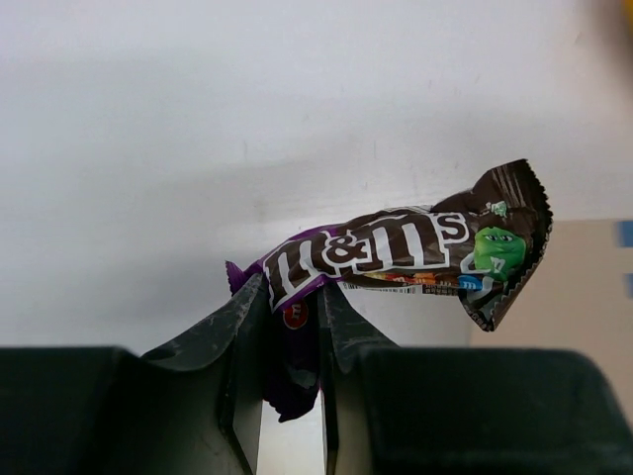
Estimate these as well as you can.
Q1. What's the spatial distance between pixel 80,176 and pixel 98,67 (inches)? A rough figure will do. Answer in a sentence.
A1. A string stretched from pixel 80,176 to pixel 98,67 would measure 3 in.

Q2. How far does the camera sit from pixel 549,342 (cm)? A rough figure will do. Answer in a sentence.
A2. The distance from the camera to pixel 549,342 is 27 cm.

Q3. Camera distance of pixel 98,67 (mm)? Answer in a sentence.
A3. The range from the camera to pixel 98,67 is 242 mm.

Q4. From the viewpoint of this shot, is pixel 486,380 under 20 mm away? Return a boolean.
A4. False

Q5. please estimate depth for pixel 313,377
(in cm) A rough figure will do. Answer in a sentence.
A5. The estimated depth of pixel 313,377 from the camera is 13 cm.

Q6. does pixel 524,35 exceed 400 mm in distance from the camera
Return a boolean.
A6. False

